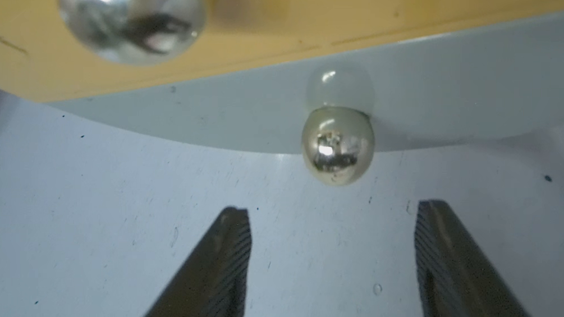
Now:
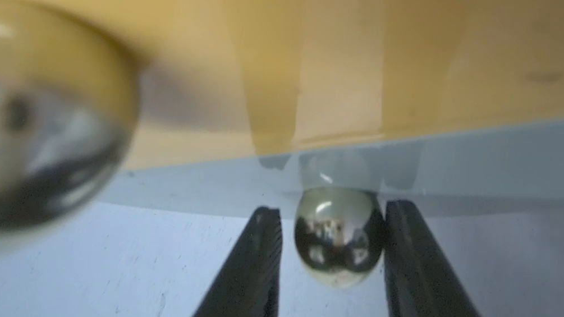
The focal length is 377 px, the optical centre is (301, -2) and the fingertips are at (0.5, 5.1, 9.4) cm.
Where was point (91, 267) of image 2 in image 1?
[108, 208]
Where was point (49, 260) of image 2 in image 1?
[69, 204]
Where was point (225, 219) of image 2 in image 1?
[236, 157]
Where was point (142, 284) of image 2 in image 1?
[157, 220]
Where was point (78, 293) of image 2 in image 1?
[96, 229]
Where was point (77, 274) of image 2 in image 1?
[95, 214]
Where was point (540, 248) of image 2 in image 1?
[504, 179]
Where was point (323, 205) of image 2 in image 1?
[326, 122]
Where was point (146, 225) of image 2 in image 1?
[160, 171]
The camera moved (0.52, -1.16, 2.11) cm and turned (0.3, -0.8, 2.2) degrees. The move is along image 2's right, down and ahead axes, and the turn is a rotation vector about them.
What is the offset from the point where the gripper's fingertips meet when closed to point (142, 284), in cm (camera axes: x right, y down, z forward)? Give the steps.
Match in image 1: (157, 220)
Lens distortion: small
Without the rotation = (157, 220) rotated by (-0.3, 0.8, -2.2) degrees = (171, 227)
Disparity in y = 227 - 284 = -57 px
Pixels from centre = 227 - (-2) = 229 px
Depth = (focal length * move down - pixels from centre * move ahead) / disparity = (377 * (-1.16) - 229 * 2.11) / (-57) = (-437.32 - 483.19) / (-57) = -920.51 / (-57) = 16.1 cm
Right of the camera ~ -6.9 cm
Down from the camera ~ 11.4 cm
From the fingertips = (right, down, depth) - fingertips = (-6.9, 11.4, 16.1) - (0.5, 5.1, 9.4) = (-7.4, 6.3, 6.7) cm
Between the fingers? no
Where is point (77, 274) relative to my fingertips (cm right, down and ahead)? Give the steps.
Match in image 1: (95, 214)
Lens distortion: small
Without the rotation = (95, 214) rotated by (-0.3, 0.8, -2.2) degrees = (110, 223)
Disparity in y = 223 - 274 = -51 px
Pixels from centre = 223 - (-2) = 225 px
Depth = (focal length * move down - pixels from centre * move ahead) / disparity = (377 * (-1.16) - 225 * 2.11) / (-51) = (-437.32 - 474.75) / (-51) = -912.07 / (-51) = 17.9 cm
Right of the camera ~ -10.8 cm
Down from the camera ~ 12.3 cm
From the fingertips = (right, down, depth) - fingertips = (-10.8, 12.3, 17.9) - (0.5, 5.1, 9.4) = (-11.3, 7.2, 8.5) cm
Between the fingers? no
